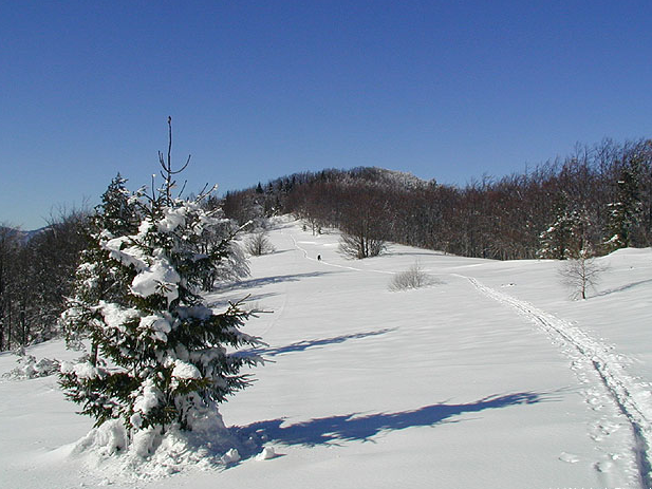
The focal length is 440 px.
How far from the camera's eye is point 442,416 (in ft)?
20.1

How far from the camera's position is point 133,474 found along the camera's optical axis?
4.72m

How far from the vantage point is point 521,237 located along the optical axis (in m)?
65.8

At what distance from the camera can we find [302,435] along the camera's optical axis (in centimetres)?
580

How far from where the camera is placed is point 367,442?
5.24 meters

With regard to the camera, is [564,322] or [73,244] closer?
[564,322]

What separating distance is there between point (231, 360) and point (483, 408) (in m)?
3.67

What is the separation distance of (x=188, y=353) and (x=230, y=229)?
1.61m

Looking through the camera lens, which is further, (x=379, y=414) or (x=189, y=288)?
(x=379, y=414)

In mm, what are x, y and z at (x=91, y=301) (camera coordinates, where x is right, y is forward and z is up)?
(-3245, 6025, -790)

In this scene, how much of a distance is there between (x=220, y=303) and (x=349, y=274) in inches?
633

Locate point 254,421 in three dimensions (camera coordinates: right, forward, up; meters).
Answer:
(-1.15, 6.99, -2.84)

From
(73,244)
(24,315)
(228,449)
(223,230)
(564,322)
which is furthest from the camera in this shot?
(24,315)

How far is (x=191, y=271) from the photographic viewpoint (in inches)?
216

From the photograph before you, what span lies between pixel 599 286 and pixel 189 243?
81.0 ft

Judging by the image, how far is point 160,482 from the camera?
4.50m

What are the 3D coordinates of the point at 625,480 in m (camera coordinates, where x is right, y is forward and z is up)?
(2.59, 3.82, -2.04)

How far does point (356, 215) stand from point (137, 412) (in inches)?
2155

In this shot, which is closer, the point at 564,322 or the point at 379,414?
the point at 379,414

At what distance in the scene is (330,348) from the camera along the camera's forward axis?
1630cm

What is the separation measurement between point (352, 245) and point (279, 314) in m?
33.2

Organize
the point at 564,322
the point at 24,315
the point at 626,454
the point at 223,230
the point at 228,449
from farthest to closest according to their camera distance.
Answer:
the point at 24,315, the point at 564,322, the point at 223,230, the point at 228,449, the point at 626,454

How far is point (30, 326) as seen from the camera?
34.9 m
